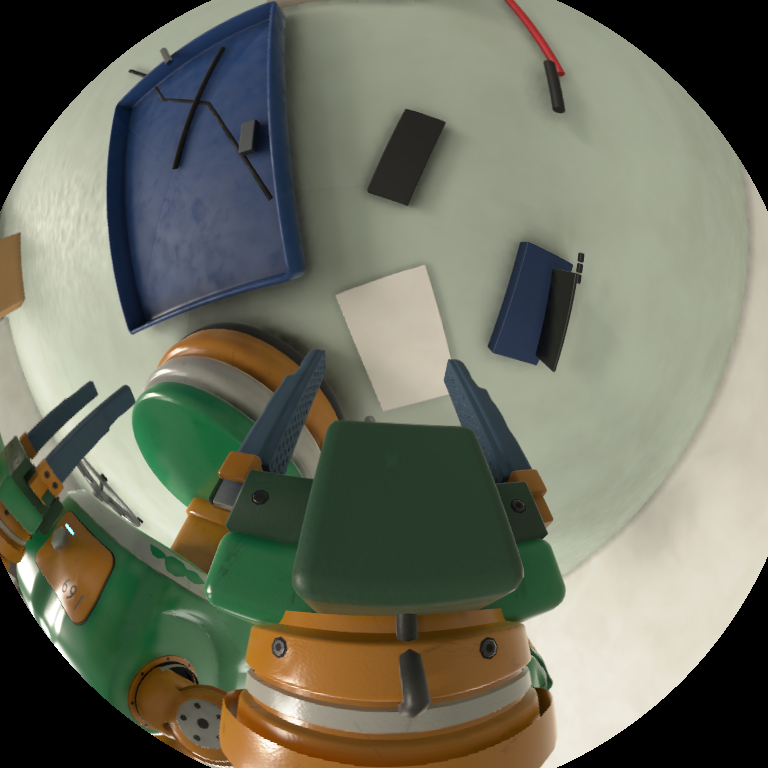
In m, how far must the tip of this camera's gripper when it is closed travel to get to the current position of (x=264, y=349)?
0.236

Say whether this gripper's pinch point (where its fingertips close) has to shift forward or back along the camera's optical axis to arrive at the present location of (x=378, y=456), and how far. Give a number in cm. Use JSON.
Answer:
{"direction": "back", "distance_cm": 12.6}

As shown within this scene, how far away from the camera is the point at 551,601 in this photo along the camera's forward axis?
0.104 feet

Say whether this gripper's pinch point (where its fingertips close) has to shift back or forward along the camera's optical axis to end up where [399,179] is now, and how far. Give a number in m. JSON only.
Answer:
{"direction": "forward", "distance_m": 0.091}

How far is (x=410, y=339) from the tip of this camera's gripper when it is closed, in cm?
22.9

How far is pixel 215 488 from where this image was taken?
6.1cm

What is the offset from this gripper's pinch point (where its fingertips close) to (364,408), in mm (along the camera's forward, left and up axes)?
(293, 37, -57)

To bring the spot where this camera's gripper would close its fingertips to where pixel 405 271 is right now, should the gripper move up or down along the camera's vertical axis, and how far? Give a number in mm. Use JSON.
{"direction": "up", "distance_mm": 147}

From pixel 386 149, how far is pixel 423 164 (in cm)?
5.4

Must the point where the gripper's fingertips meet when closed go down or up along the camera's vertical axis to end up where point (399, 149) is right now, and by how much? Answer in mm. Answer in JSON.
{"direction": "up", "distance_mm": 300}

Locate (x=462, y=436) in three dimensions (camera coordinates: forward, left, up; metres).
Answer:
(0.048, -0.016, -0.010)

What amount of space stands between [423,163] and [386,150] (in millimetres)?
53

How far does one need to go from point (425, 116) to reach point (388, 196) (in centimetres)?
14.4

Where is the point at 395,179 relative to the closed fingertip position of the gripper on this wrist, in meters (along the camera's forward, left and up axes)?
(0.091, -0.014, 0.258)

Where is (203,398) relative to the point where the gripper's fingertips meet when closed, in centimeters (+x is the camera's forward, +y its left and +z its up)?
(7.9, 21.4, -3.0)

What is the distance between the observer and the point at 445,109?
203 mm

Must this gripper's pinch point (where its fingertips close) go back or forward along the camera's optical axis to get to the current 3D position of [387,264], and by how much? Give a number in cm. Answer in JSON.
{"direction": "forward", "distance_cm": 16.8}

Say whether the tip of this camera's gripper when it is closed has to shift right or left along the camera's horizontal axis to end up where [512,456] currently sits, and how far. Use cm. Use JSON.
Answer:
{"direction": "right", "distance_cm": 4.8}

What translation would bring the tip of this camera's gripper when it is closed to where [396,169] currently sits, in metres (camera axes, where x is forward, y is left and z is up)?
(0.083, -0.015, 0.271)

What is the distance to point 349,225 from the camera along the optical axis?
30.9 cm
